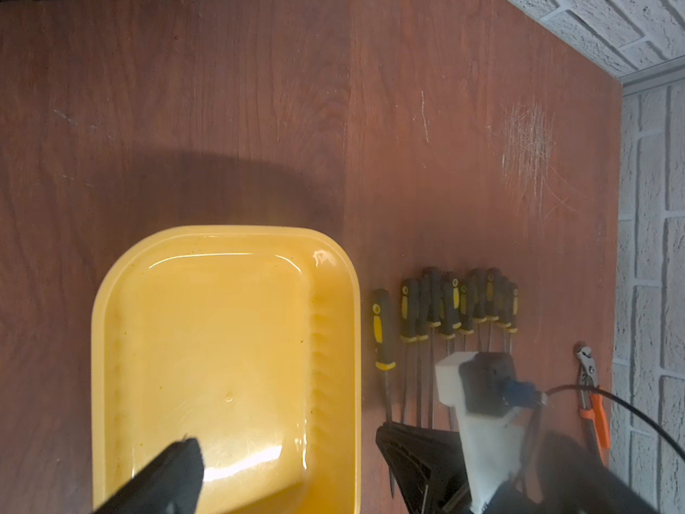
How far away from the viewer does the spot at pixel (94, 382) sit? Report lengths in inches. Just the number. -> 8.0
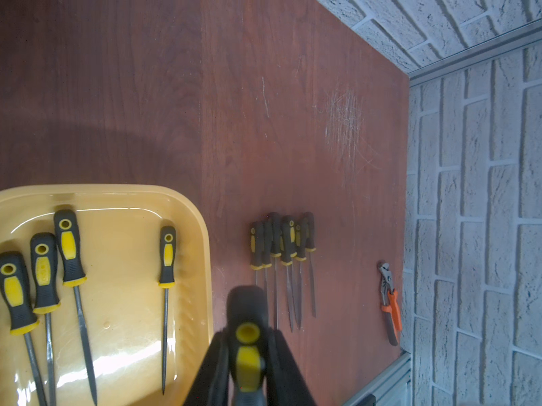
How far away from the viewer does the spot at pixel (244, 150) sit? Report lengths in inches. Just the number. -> 12.1
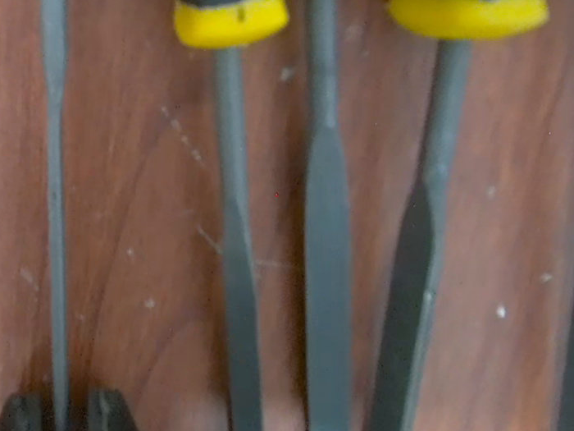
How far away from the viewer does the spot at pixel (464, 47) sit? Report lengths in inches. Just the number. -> 3.6
